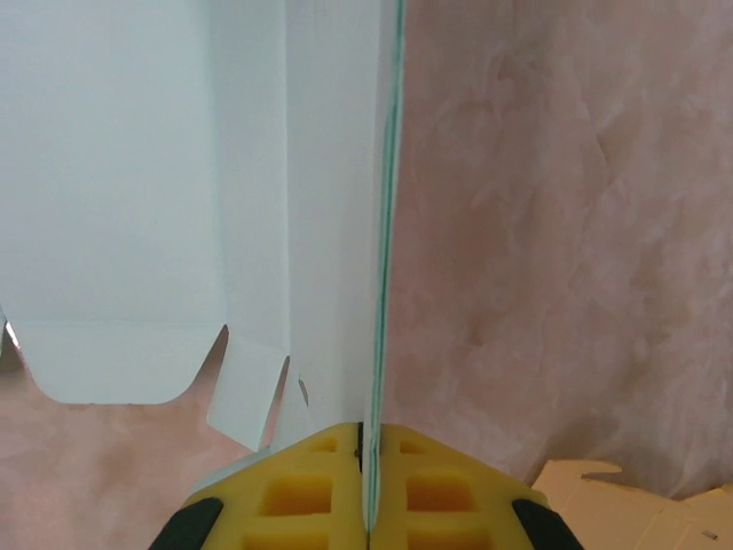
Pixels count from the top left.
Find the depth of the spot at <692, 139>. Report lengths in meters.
The depth is 0.288 m.

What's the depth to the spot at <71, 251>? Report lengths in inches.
That's 7.2 in.

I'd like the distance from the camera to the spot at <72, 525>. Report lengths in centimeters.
It's roughly 23.3 cm from the lens.

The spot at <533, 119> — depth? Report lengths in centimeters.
Looks like 25.7 cm.

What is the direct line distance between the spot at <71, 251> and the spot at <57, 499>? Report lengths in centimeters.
Around 13.6 cm.

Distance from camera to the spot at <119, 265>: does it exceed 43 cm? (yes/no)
No

